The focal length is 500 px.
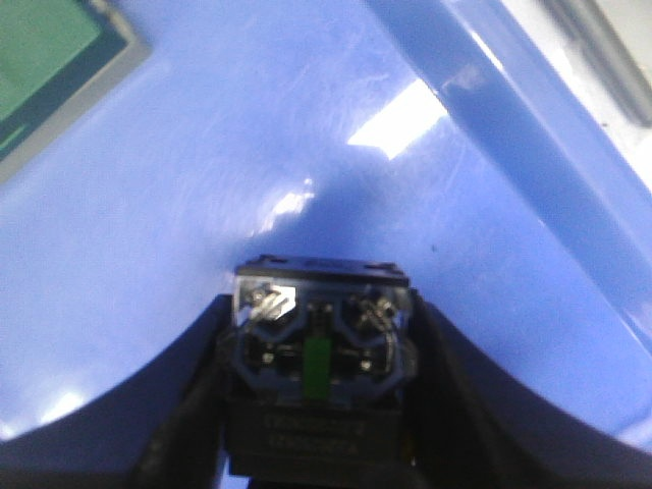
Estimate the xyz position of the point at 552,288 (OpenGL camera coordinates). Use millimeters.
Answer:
(83, -25, -186)

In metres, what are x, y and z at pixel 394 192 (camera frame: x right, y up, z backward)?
(0.025, 0.011, -0.184)

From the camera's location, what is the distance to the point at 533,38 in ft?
0.58

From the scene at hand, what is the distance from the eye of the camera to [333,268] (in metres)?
0.11

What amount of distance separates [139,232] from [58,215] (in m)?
0.03

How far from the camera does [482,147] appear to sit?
0.587 ft

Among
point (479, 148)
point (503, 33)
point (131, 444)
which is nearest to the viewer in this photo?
point (131, 444)

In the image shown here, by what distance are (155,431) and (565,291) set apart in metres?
0.16

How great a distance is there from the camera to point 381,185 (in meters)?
0.18

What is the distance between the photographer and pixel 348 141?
0.18 meters

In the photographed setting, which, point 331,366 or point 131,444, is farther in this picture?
point 331,366

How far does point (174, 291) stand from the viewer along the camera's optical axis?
19.3cm

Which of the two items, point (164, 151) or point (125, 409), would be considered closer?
point (125, 409)

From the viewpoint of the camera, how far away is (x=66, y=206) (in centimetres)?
19.1

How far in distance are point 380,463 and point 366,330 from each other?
0.03 meters

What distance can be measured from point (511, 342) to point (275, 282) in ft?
0.39

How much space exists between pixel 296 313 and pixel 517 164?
105 millimetres

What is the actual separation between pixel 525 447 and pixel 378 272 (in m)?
0.05

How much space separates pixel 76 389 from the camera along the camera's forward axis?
0.652 feet

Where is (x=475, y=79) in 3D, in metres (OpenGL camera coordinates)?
(0.048, 0.046, -0.162)

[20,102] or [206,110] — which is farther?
[206,110]

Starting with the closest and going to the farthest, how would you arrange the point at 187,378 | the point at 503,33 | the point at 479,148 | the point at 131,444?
the point at 131,444 → the point at 187,378 → the point at 503,33 → the point at 479,148

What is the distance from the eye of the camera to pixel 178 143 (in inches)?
7.36
